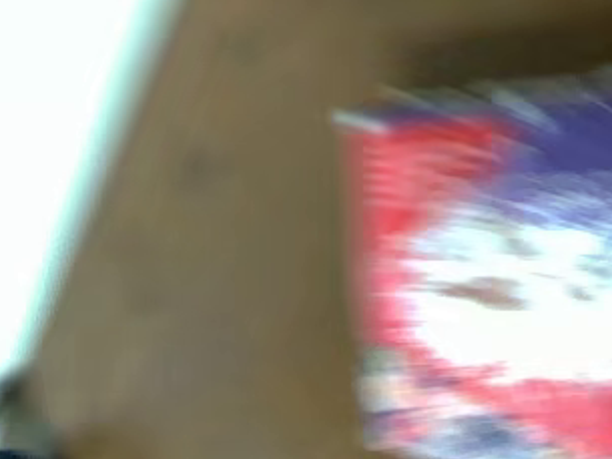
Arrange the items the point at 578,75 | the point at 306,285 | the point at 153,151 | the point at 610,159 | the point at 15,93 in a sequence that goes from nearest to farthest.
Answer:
the point at 610,159 < the point at 578,75 < the point at 306,285 < the point at 15,93 < the point at 153,151

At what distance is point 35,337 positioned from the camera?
522 millimetres

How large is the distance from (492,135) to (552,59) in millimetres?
69

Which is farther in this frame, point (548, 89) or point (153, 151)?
point (153, 151)

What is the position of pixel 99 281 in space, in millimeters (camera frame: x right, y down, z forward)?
(-151, 39, 491)

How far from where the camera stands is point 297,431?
0.355 meters

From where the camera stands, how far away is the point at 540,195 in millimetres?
204

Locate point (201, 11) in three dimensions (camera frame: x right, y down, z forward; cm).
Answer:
(-6.2, -13.1, 40.7)

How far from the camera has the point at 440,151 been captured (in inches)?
8.87

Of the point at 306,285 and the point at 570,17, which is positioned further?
the point at 306,285

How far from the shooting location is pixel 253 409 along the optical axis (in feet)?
1.242

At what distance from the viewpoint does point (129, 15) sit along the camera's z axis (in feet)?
1.253

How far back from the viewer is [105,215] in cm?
47.9

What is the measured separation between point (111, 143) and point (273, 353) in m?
0.180

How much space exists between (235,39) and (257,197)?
93mm

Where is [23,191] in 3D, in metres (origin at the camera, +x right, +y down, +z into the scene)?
(-0.175, -0.023, 0.422)

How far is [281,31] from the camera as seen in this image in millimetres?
361

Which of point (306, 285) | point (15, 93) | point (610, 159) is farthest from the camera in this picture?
point (15, 93)

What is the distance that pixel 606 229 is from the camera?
19.3cm

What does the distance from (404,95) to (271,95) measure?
8.9 centimetres

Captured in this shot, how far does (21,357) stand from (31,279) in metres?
0.086

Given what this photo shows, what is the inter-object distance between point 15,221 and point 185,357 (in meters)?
0.140
